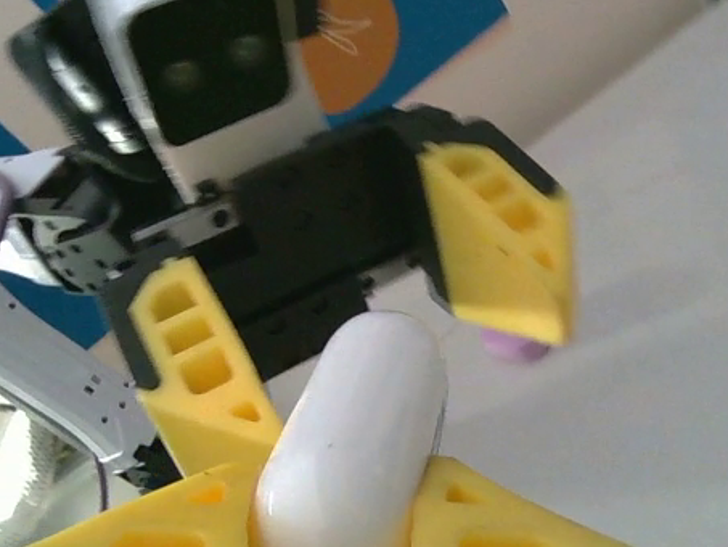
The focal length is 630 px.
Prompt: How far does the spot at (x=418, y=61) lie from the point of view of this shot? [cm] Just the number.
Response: 75.8

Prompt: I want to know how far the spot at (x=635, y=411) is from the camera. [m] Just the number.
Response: 0.450

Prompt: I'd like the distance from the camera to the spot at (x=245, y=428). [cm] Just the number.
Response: 13.0

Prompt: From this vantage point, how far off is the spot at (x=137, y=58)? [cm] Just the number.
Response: 14.3

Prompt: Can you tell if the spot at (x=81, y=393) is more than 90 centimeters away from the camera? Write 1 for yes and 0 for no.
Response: 0

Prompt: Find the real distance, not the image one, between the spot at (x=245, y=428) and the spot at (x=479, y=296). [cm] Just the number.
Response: 7.9

